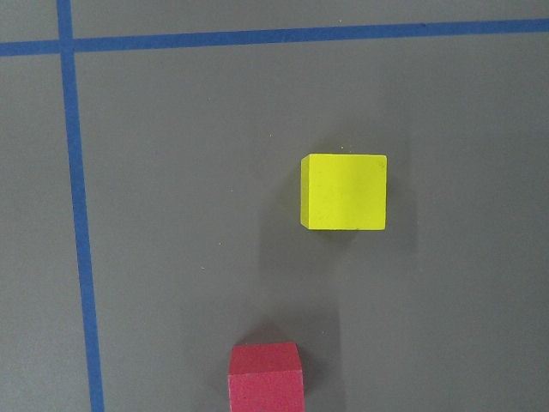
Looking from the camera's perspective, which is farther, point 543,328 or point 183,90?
point 543,328

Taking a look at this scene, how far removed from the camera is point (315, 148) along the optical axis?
30.6 centimetres

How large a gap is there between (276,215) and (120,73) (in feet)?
0.519

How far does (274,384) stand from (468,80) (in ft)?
0.874

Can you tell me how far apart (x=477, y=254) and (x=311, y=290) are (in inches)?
5.30

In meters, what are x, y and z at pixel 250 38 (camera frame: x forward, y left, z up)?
(0.300, 0.018, 0.128)

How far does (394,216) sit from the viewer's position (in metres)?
0.312

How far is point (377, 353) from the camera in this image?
317 millimetres

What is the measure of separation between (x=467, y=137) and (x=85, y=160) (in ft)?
0.965

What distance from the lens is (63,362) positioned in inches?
12.14

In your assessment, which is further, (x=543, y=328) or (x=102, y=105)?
(x=543, y=328)

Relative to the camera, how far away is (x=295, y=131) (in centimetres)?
30.5

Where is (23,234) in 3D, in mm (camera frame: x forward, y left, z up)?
(302, 191, -20)

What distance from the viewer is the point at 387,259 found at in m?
0.313

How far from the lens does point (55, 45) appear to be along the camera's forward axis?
295 mm

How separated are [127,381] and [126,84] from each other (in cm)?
22.9

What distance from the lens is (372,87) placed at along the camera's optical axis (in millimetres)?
305

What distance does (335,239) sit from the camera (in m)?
0.311

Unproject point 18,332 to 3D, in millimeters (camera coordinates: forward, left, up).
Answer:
(306, 198, -96)

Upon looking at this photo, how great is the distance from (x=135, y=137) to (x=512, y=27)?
302 millimetres
